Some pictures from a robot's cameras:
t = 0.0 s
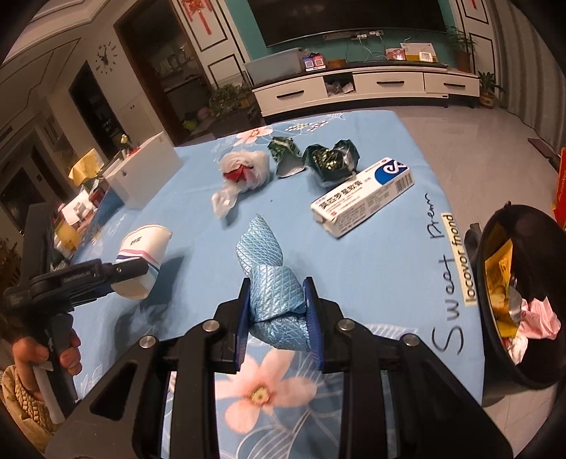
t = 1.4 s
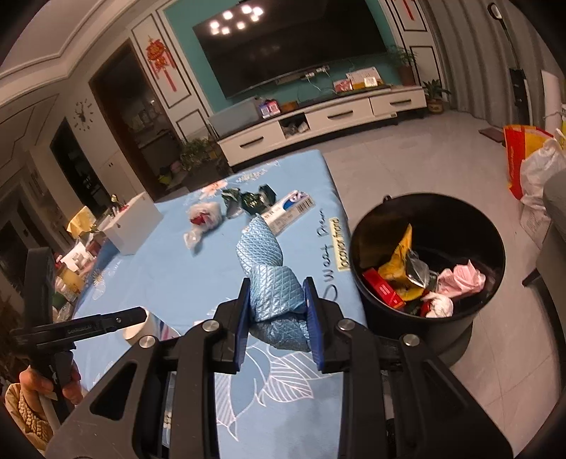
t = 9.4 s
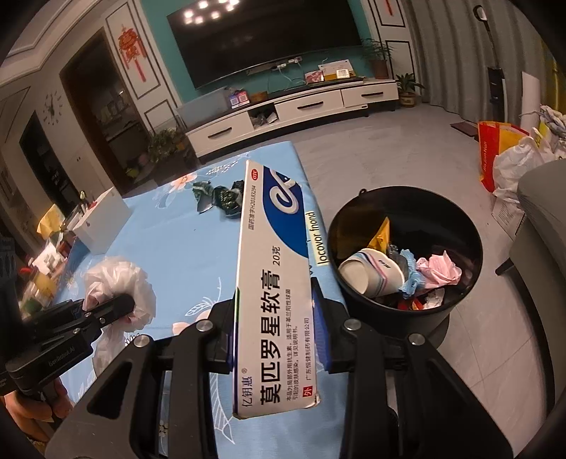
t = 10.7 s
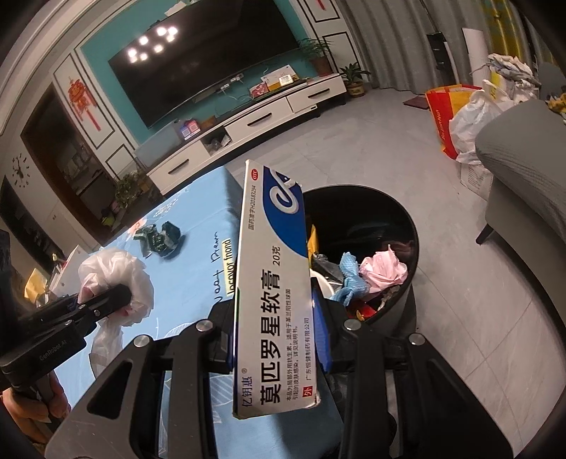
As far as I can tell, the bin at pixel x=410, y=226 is 8 inches from the camera.
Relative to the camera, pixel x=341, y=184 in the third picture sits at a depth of 43 inches.
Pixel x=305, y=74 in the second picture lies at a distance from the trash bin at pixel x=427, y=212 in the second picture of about 78 inches.
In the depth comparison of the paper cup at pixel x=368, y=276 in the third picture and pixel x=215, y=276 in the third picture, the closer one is the paper cup at pixel x=368, y=276 in the third picture.
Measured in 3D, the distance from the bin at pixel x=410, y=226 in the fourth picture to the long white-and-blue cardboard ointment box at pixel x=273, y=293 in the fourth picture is 7 inches.
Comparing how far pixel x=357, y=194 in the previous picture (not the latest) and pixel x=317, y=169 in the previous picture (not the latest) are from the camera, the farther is pixel x=317, y=169 in the previous picture (not the latest).
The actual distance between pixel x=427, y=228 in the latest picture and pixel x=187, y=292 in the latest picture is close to 30 inches.
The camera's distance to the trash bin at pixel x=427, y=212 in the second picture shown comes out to 12 inches.
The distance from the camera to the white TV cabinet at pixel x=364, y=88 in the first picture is 54 inches.
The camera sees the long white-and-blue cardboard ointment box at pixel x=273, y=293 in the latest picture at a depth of 4 inches.
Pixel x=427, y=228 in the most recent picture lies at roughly 25 inches from the camera.
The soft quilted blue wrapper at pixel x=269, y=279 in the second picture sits 5 inches from the camera.
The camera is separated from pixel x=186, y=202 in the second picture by 27 inches.
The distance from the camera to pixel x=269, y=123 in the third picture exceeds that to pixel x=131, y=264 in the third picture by 64 inches.
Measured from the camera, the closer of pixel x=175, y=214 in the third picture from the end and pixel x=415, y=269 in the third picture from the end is pixel x=415, y=269 in the third picture from the end.
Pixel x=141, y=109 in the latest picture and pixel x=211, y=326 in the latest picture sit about 90 inches from each other.
